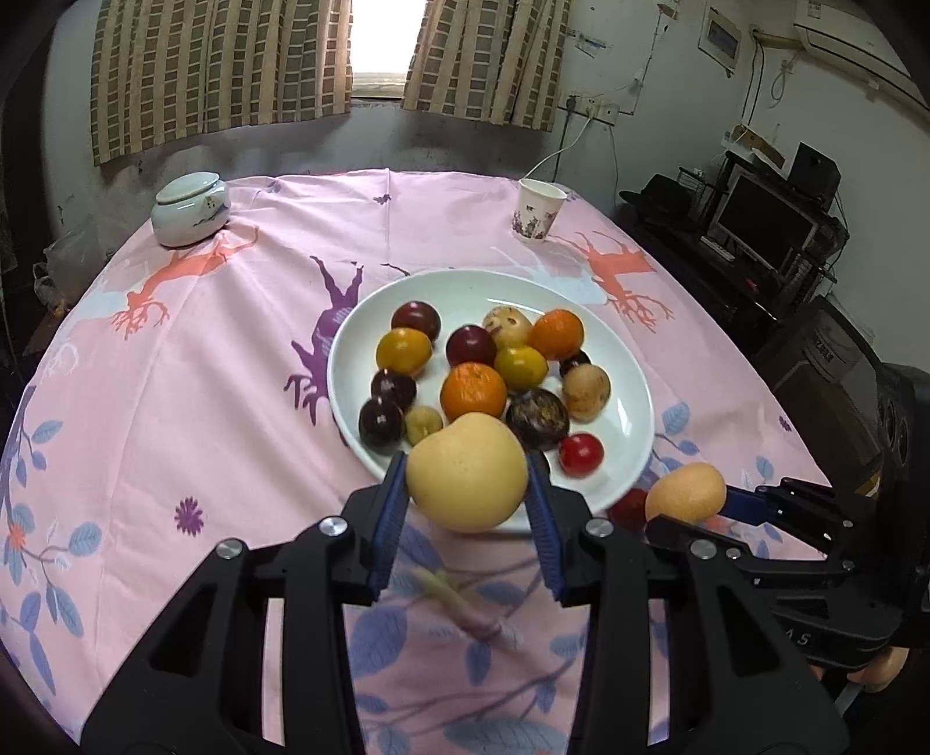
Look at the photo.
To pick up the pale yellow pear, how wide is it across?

around 0.037 m

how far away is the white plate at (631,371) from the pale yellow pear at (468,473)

around 0.244 m

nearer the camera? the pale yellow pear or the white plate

the pale yellow pear

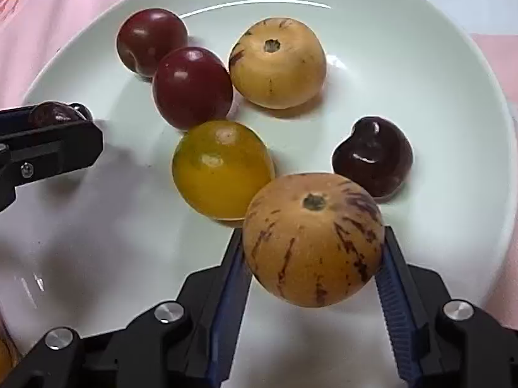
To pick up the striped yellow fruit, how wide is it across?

around 0.039 m

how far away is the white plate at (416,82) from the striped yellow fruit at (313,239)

around 0.113 m

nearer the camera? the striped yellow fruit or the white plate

the striped yellow fruit

